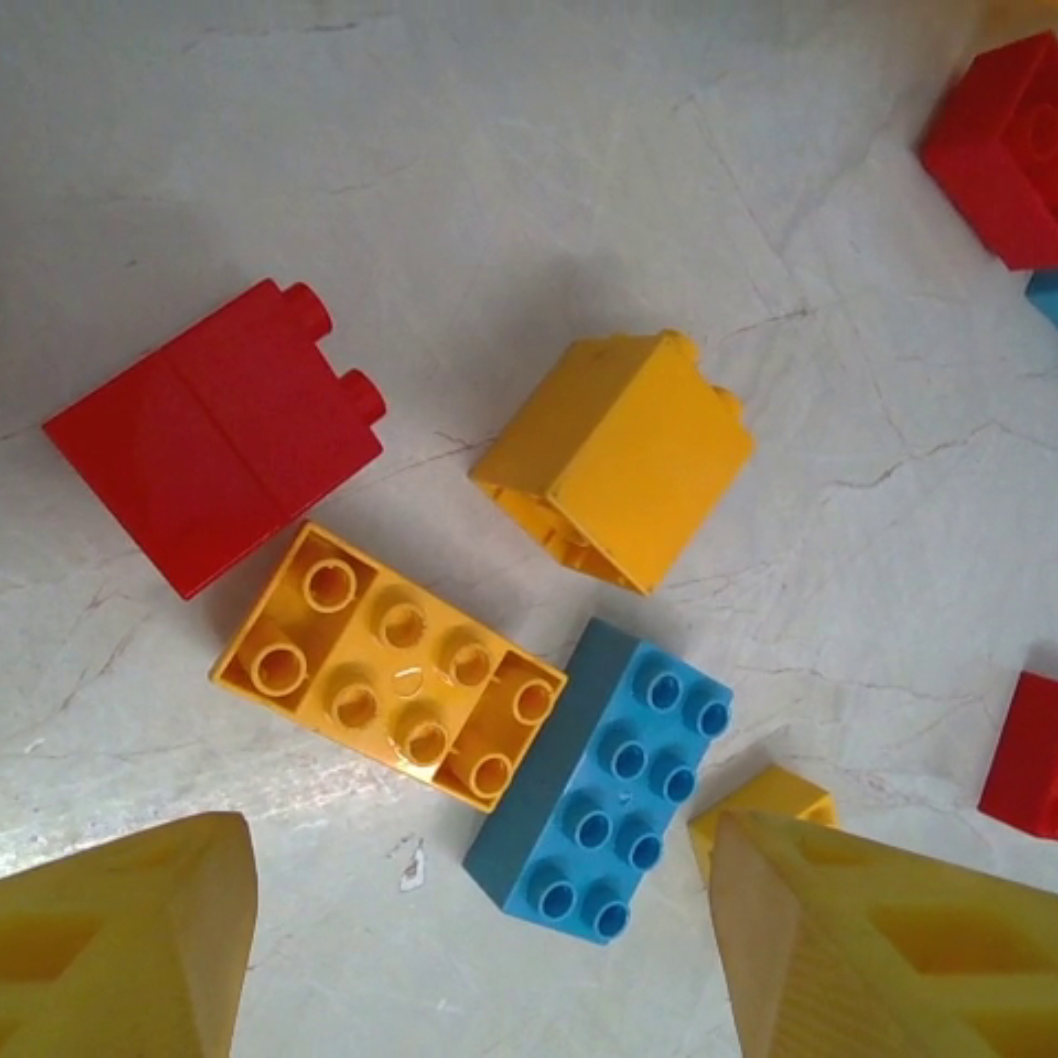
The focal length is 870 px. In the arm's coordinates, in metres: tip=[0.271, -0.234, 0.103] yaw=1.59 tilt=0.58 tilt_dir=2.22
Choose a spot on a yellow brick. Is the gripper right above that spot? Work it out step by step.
Yellow brick: pixel (611, 463)
Spot straight below the gripper: (303, 694)
Error right in the picture: about 0.053 m
Error up in the picture: about 0.039 m
Picture right, in the arm's axes = (cos(yaw), sin(yaw)) = (cos(1.59), sin(1.59)) = (-0.019, 1.000)
Picture up, in the arm's axes = (-sin(yaw), cos(yaw)) = (-1.000, -0.019)
Move = error right * picture right + error up * picture up = 0.053 * (-0.019, 1.000) + 0.039 * (-1.000, -0.019) = (-0.040, 0.052) m
New position = tip + move = (0.271, -0.234) + (-0.040, 0.052) = (0.231, -0.182) m
Length of the move = sqrt((-0.040)^2 + 0.052^2) = 0.066 m
Lined up (within 0.02 m)? 0.066 >= 0.02, so no
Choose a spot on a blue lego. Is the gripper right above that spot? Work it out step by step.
Blue lego: pixel (563, 854)
Spot straight below the gripper: (303, 694)
Error right in the picture: about 0.054 m
Error up in the picture: about -0.043 m
Picture right, in the arm's axes = (cos(yaw), sin(yaw)) = (cos(1.59), sin(1.59)) = (-0.019, 1.000)
Picture up, in the arm's axes = (-sin(yaw), cos(yaw)) = (-1.000, -0.019)
Move = error right * picture right + error up * picture up = 0.054 * (-0.019, 1.000) + (-0.043) * (-1.000, -0.019) = (0.042, 0.055) m
New position = tip + move = (0.271, -0.234) + (0.042, 0.055) = (0.313, -0.179) m
Length of the move = sqrt(0.042^2 + 0.055^2) = 0.069 m
Lined up (within 0.02 m)? 0.069 >= 0.02, so no
